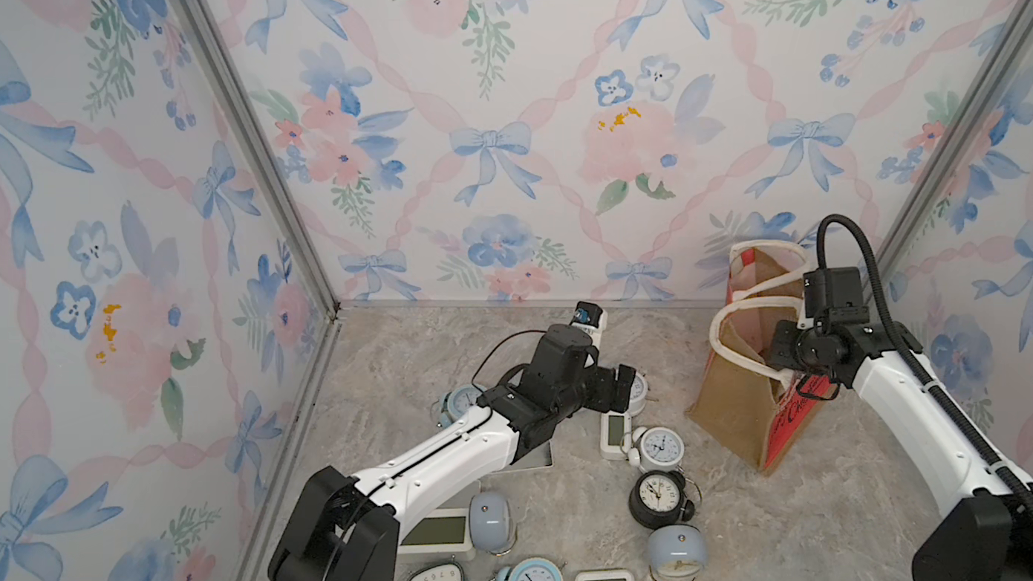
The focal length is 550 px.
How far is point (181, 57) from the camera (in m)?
0.80
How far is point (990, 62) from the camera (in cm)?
85.5
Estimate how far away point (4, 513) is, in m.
0.53
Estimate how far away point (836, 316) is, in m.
0.66
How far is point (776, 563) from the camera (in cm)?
88.1
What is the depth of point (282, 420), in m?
1.08
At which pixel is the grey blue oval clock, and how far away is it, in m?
(489, 517), 0.831 m
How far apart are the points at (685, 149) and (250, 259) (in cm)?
79.5
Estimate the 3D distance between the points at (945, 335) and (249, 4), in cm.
126.2
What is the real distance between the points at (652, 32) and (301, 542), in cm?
83.8
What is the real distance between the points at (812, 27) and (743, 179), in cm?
26.1
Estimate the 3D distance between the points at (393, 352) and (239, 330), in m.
0.29
